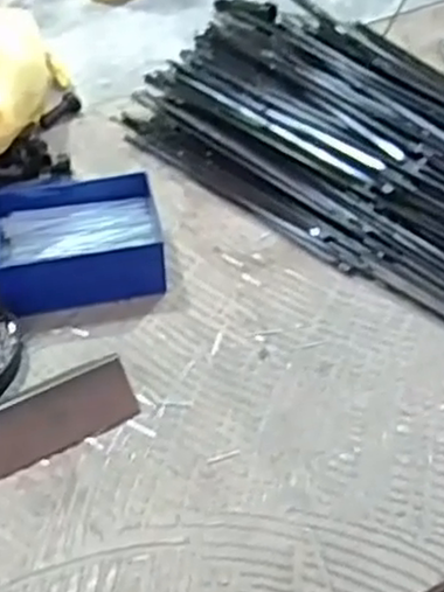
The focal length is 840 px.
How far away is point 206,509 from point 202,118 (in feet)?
1.115

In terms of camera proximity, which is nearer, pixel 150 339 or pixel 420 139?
pixel 150 339

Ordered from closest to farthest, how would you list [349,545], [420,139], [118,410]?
1. [349,545]
2. [118,410]
3. [420,139]

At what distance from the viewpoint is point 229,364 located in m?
0.520

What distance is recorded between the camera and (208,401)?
0.501 metres

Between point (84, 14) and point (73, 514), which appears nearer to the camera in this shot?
point (73, 514)

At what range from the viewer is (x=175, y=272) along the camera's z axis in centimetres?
57.5

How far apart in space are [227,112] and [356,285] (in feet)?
0.652

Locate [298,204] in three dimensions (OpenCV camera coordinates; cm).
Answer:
(5.6, -6.8, 61.4)

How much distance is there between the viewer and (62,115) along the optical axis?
2.343 ft

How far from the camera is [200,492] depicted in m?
0.462

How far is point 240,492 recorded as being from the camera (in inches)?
18.12

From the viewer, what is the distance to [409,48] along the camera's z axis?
0.790 metres

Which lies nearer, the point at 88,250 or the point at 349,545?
the point at 349,545

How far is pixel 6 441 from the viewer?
0.473 m

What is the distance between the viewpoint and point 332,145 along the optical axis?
24.79 inches

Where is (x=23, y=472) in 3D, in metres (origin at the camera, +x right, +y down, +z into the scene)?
(-0.109, 0.096, 0.469)

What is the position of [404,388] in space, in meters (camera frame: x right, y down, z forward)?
(0.108, 0.054, 0.505)

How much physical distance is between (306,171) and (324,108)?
6.2 centimetres

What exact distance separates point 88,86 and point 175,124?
133 millimetres

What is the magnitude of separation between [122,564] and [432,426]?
18.8 cm

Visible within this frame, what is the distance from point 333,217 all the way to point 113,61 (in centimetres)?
32.3

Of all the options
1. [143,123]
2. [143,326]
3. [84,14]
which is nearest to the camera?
[143,326]
